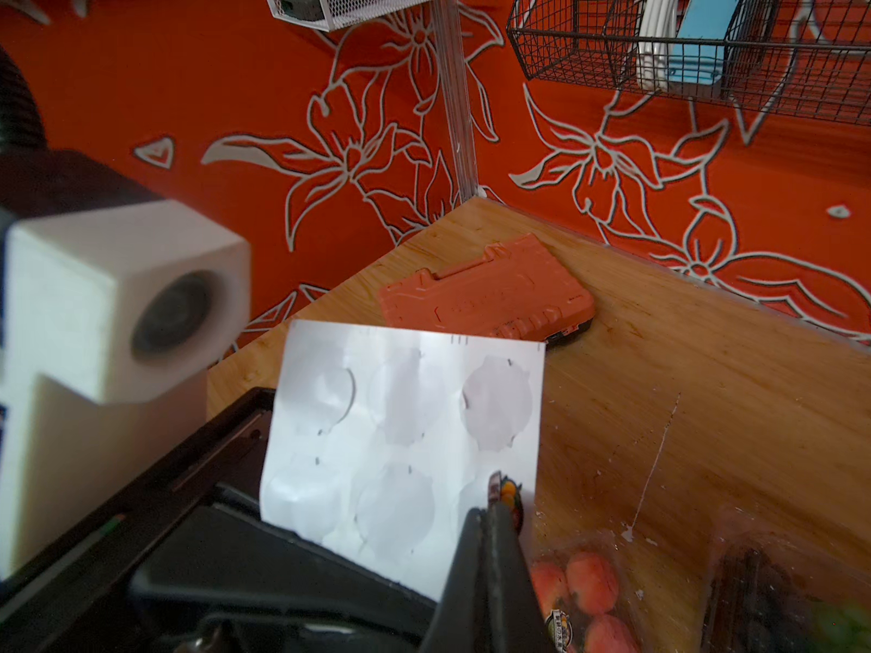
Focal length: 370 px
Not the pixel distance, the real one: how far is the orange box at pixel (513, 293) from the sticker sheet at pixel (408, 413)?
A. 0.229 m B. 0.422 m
B

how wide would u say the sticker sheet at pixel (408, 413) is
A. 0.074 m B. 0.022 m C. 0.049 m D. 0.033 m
A

